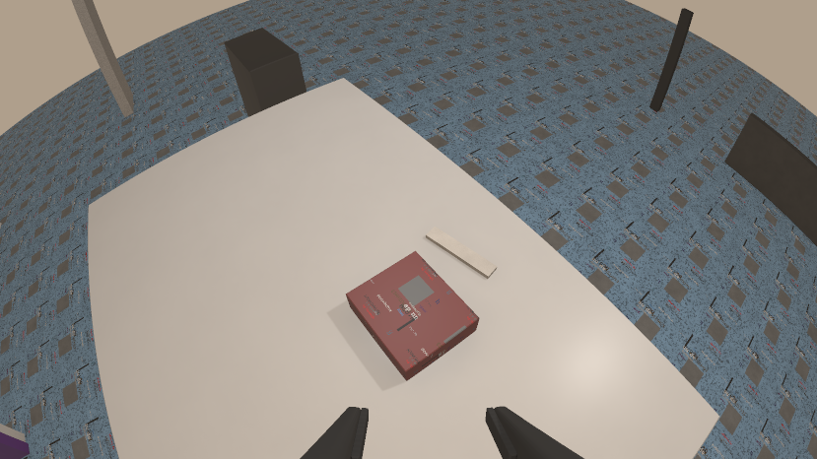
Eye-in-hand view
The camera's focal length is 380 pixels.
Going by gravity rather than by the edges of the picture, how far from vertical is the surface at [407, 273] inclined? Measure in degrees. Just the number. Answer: 90
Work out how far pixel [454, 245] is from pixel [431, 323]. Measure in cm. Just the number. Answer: 11
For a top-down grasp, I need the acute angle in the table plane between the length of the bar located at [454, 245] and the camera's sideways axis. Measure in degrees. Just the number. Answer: 42
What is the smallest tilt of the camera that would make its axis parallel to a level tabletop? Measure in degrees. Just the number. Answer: 51
